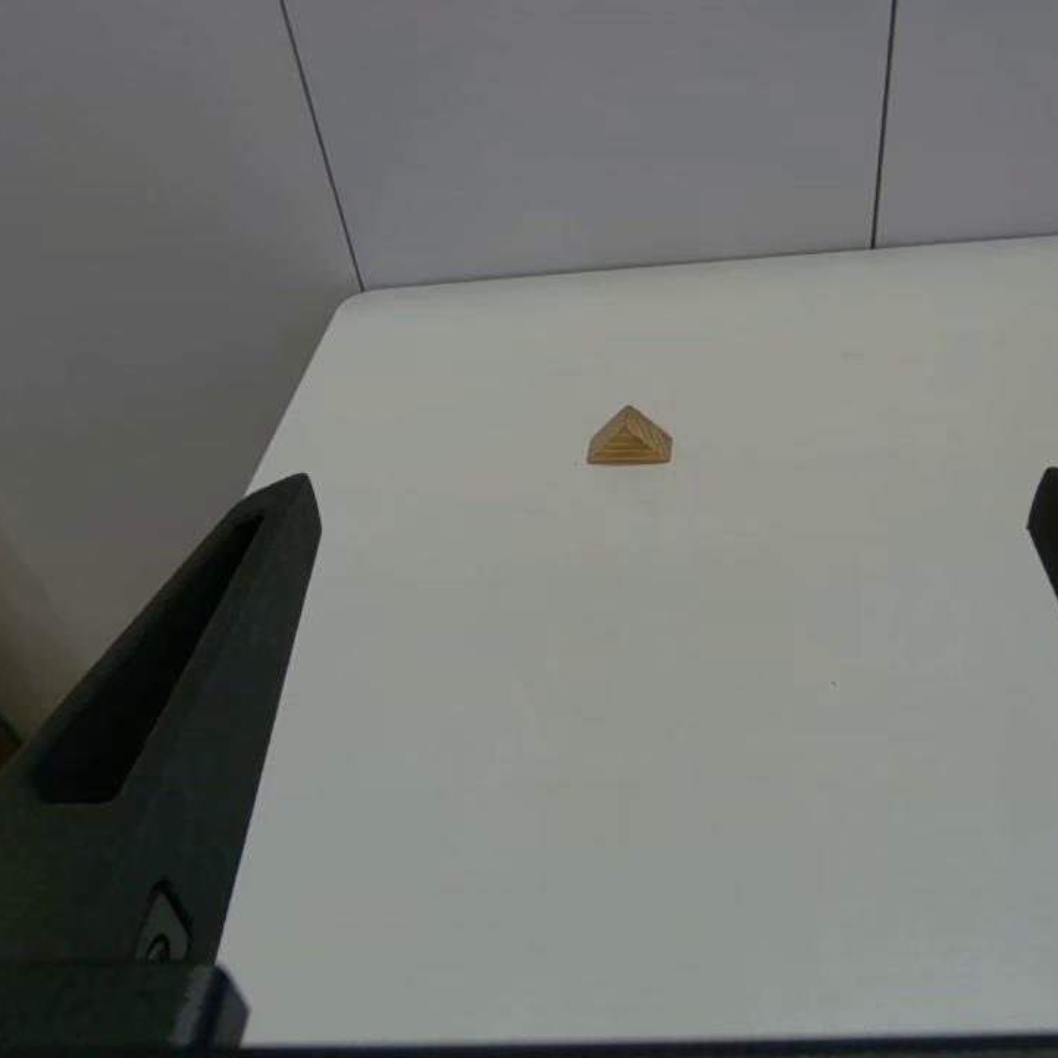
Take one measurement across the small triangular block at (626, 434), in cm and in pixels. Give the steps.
True span ≈ 4.3 cm
Edges: (594, 434), (669, 434)
Span in pixels = 669 − 594 = 75 px
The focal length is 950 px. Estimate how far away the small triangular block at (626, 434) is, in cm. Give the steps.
Depth = focal length × true span ÷ span in pixels = 950 × 4.3 ÷ 75 = 54.5 cm
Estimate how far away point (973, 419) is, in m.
0.55
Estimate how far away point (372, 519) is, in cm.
51.8
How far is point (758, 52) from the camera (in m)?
0.63
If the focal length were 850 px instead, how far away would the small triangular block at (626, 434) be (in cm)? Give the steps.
Depth = focal length × true span ÷ span in pixels = 850 × 4.3 ÷ 75 = 48.7 cm
